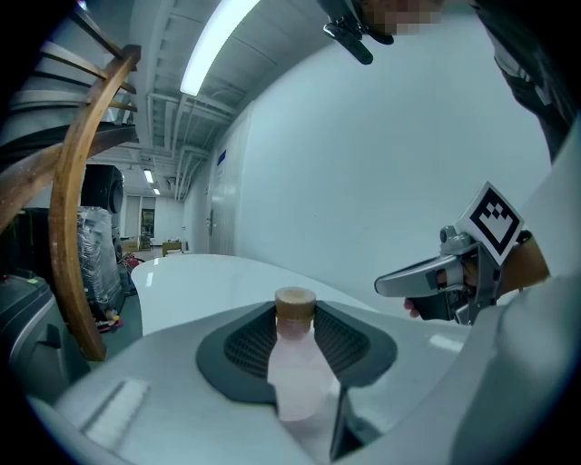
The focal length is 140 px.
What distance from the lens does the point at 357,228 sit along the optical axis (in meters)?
0.415

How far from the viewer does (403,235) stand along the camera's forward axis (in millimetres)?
320

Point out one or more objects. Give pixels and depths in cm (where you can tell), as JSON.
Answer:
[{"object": "small translucent pinkish container", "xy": [297, 368]}, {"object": "tan cork-like cap", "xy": [295, 302], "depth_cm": 8.9}]

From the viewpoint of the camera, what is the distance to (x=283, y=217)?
647 mm

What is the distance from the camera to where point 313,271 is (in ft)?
1.722

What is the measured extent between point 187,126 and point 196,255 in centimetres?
178.8

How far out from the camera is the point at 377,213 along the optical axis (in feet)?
1.222

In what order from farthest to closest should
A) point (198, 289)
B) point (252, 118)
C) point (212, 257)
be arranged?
point (252, 118) > point (212, 257) > point (198, 289)

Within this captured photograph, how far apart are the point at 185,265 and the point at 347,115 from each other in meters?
0.942

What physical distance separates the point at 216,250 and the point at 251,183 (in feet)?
3.108

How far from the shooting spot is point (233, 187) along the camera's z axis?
3.530 feet

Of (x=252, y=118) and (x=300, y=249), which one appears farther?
(x=252, y=118)

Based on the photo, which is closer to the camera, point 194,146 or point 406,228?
point 406,228

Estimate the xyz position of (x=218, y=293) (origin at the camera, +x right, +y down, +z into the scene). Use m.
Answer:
(-0.217, 0.177, 0.357)

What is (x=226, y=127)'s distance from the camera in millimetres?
1422

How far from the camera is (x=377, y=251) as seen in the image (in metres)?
0.371

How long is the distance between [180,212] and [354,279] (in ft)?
16.084

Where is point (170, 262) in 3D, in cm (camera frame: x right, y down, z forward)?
(-61.1, 14.3, 55.0)
